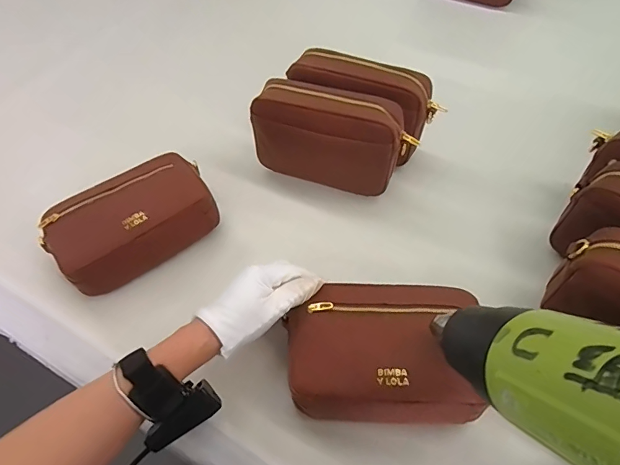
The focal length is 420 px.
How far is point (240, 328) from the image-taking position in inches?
15.30

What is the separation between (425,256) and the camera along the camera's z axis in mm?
524

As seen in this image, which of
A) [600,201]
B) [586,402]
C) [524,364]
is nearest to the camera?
[586,402]

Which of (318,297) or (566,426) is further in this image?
(318,297)

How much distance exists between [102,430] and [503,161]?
22.14 inches

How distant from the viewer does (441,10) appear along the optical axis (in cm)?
82.0

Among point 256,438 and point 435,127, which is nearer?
point 256,438

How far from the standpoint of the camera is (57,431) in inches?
12.61

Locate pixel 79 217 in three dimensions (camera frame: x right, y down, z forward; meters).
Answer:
(-0.276, -0.018, 0.500)

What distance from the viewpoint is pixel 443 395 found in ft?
1.184

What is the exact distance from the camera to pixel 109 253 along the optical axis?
1.529 feet

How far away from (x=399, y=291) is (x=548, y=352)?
0.759 ft

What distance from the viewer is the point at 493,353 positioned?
0.239m

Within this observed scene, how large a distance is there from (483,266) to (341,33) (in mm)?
569

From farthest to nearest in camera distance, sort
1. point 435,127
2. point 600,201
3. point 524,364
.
1. point 435,127
2. point 600,201
3. point 524,364

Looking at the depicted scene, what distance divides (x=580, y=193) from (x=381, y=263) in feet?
0.749

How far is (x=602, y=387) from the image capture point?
168 mm

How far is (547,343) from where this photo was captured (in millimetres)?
208

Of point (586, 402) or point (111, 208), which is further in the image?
point (111, 208)

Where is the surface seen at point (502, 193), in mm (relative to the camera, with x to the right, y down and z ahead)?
(255, -51, 554)

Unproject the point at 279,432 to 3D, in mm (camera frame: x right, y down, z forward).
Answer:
(-31, 202, 423)

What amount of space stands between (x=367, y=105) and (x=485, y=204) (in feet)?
0.675

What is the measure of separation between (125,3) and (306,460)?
101.6 cm
